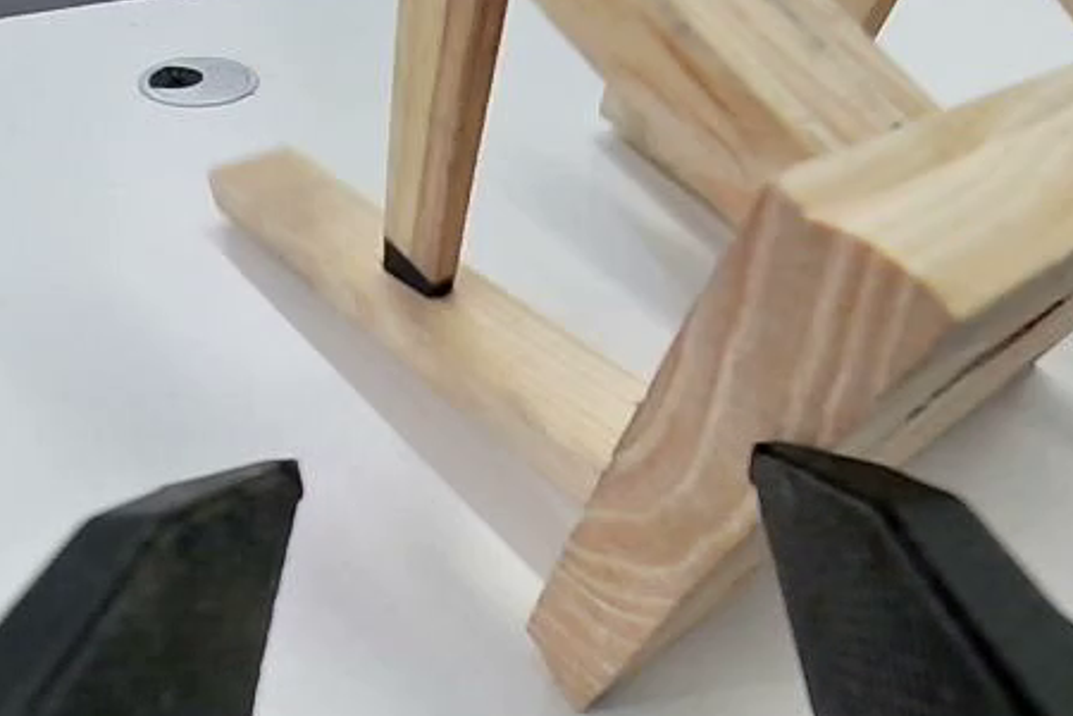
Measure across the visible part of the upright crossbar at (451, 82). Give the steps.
Actual span ≈ 3.0 cm
Endpoints: (391, 79), (489, 85)
Apparent span = √((489 − 391)² + (85 − 79)²) = 98 px
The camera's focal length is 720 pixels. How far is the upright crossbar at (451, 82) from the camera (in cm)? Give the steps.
Depth = focal length × actual span ÷ apparent span = 720 × 3.0 ÷ 98 = 22.0 cm
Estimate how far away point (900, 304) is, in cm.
8.4
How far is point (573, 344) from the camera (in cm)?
25.3
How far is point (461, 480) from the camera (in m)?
0.232
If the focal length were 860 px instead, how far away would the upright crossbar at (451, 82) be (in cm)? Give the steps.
Depth = focal length × actual span ÷ apparent span = 860 × 3.0 ÷ 98 = 26.3 cm
